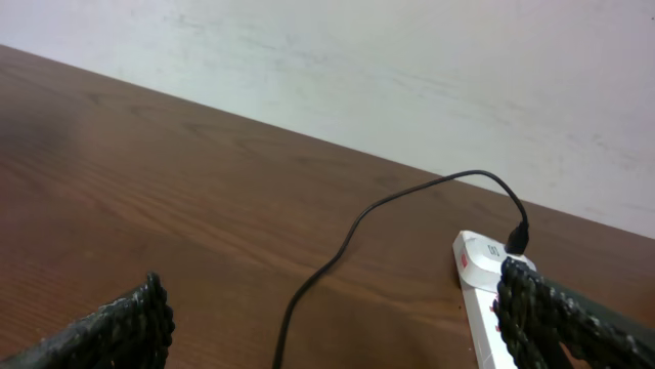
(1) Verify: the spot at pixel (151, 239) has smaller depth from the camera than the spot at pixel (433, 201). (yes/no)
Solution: yes
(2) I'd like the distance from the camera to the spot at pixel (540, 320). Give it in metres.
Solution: approx. 0.078 metres
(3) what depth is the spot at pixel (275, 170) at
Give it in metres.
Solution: approx. 0.500 metres
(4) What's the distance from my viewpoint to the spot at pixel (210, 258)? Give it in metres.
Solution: approx. 0.325 metres
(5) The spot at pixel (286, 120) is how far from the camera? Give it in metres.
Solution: approx. 0.631 metres
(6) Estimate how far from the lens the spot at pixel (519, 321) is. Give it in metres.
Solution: approx. 0.087 metres
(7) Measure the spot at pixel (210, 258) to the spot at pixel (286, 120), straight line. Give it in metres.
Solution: approx. 0.364 metres
